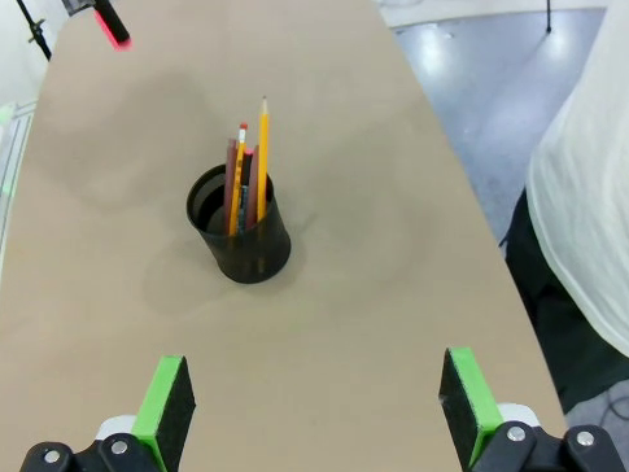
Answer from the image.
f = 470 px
Question: Need to know if the spot at x=466, y=40 is further from the camera than the reddish-brown pen at pixel x=231, y=174. (yes/no)
Answer: Yes

Question: Let me check the distance from the table at pixel x=88, y=231 to the yellow-orange pencil at pixel x=262, y=160. Answer in cm. Roughly is fine.
Answer: 27 cm

Question: Which of the table at pixel x=88, y=231 and the yellow-orange pencil at pixel x=262, y=160 is the camera farther from?
Answer: The table

Question: From this vantage point, how far off is the spot at x=201, y=425, in cm? Roughly is fine.
Answer: 42 cm

Question: Where along the depth axis is the spot at x=271, y=17, counting from the camera, in cm? Roughly is fine.
Answer: 72 cm

Question: Need depth of the spot at x=210, y=79 from the camera. Answer in cm. Roughly is fine.
Answer: 66 cm

Question: Give the depth of the spot at x=597, y=311 relative to the camera. Answer in cm. Roughly is fine.
Answer: 51 cm

